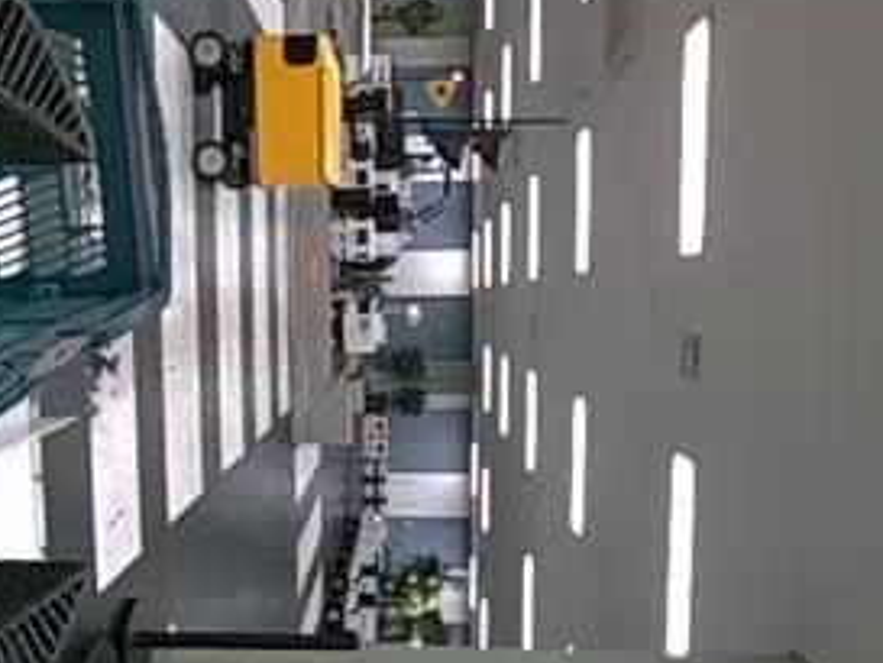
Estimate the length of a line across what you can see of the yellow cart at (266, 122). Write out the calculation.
Actual size ≈ 70.7 cm
Endpoints: (266, 37), (266, 185)
Size in the image = 185 − 37 = 148 px
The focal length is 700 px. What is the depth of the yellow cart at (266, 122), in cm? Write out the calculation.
Distance = focal length × actual size / size in the image = 700 × 70.7 / 148 = 334.4 cm
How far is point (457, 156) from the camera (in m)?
6.367
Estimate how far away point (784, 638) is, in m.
2.971
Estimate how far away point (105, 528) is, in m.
2.498
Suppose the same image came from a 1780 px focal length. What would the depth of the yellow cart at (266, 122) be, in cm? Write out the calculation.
Distance = focal length × actual size / size in the image = 1780 × 70.7 / 148 = 850.3 cm
